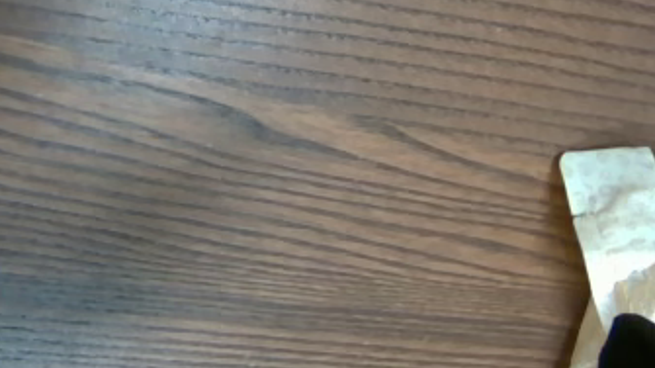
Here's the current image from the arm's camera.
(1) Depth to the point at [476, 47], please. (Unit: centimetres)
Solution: 25.0cm
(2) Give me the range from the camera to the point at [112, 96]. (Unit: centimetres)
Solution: 19.6cm
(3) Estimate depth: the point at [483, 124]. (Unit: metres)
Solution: 0.260m
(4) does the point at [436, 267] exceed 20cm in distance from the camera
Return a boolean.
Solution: True
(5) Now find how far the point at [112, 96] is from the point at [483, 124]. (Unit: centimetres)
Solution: 14.6cm
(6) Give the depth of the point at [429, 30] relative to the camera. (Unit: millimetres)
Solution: 239mm
